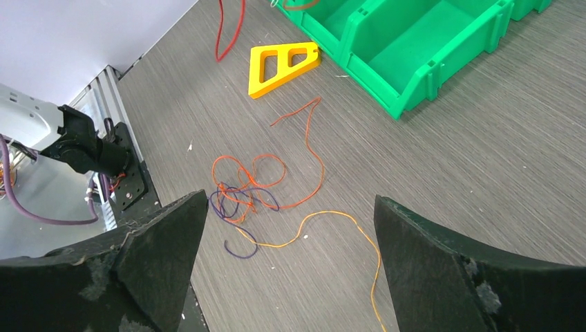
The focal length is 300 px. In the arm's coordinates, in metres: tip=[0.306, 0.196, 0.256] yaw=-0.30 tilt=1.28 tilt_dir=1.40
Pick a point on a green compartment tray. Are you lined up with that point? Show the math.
Green compartment tray: at (401, 43)
Where the gripper would land, going straight down: (372, 250)
Gap right in the picture ≈ 0.070 m
Gap up in the picture ≈ 0.279 m
Picture right, in the arm's axes = (cos(yaw), sin(yaw)) = (cos(-0.30), sin(-0.30)) = (0.955, -0.296)
Picture up, in the arm's axes = (-sin(yaw), cos(yaw)) = (0.296, 0.955)
Move = gap right * picture right + gap up * picture up = 0.070 * (0.955, -0.296) + 0.279 * (0.296, 0.955) = (0.149, 0.246) m
Target = tip + move = (0.306, 0.196) + (0.149, 0.246) = (0.455, 0.442) m
Length of the move = sqrt(0.149^2 + 0.246^2) = 0.288 m
Lined up (within 0.02 m)? 0.288 >= 0.02, so no
